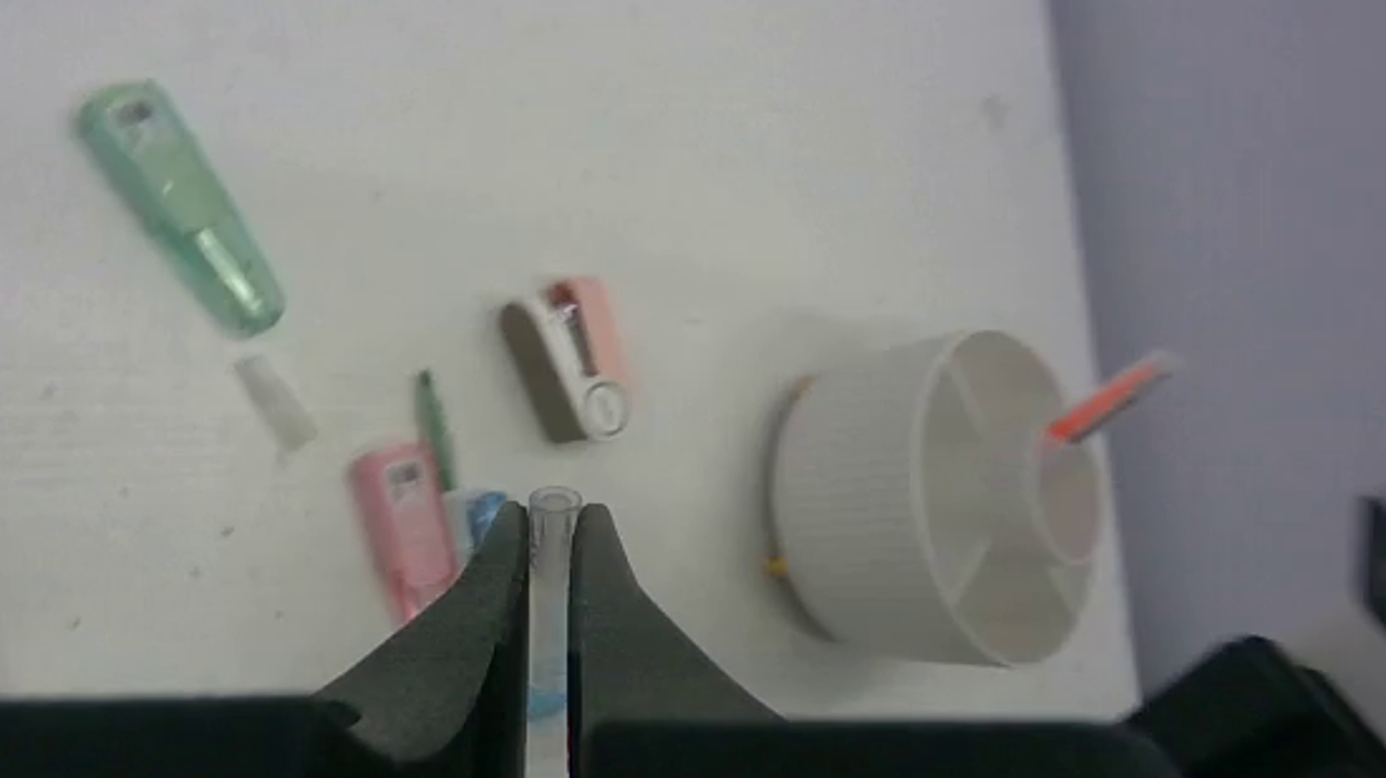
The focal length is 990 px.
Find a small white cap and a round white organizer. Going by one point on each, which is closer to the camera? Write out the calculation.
Small white cap: at (278, 406), depth ≈ 32.4 cm
Round white organizer: at (890, 524), depth ≈ 38.9 cm
Depths: 32.4 < 38.9
Closer: small white cap
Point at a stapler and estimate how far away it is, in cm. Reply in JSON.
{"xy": [568, 363], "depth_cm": 36.9}
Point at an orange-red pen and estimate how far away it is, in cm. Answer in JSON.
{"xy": [1110, 399], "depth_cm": 39.6}
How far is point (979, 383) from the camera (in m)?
0.46
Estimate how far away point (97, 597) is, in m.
0.28
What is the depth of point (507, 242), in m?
0.39
